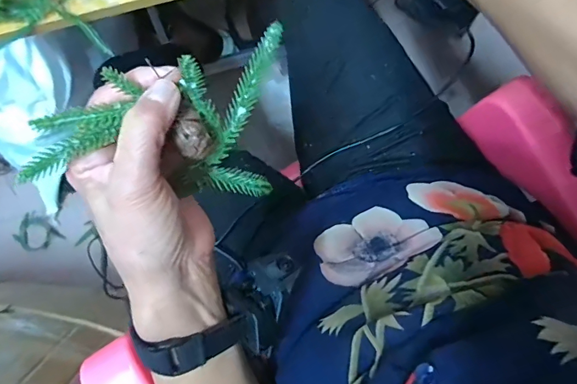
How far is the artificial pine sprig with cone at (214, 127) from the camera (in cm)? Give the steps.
Opposite edges: (19, 178), (264, 178)
Actual size ≈ 14.0 cm
Apparent size = 264 − 19 = 245 px
Focal length ≈ 420 px
Depth = focal length × actual size ÷ apparent size = 420 × 14.0 ÷ 245 = 24.0 cm
